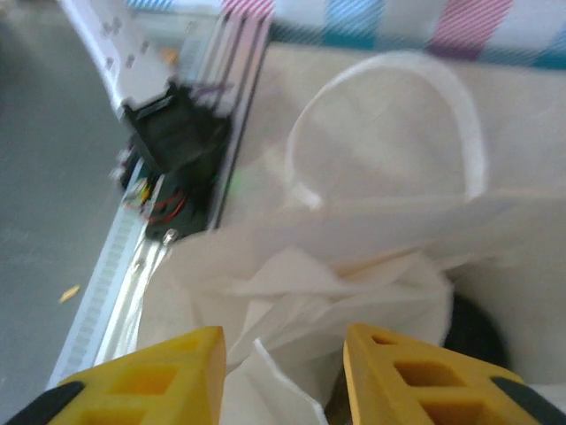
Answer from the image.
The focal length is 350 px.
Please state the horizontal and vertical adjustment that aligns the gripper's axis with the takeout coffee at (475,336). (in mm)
Move the gripper 136 millimetres right and 112 millimetres down.
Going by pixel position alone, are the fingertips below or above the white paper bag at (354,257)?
In the image, the fingertips are below the white paper bag at (354,257).
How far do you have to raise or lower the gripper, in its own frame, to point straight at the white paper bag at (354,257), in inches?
Shift 1.0 inches down.
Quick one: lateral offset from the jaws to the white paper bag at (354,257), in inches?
Approximately 1.4 inches right.
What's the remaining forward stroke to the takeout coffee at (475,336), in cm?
The takeout coffee at (475,336) is 11.2 centimetres ahead.
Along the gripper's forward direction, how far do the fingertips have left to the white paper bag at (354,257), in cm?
That'd be 8.1 centimetres.
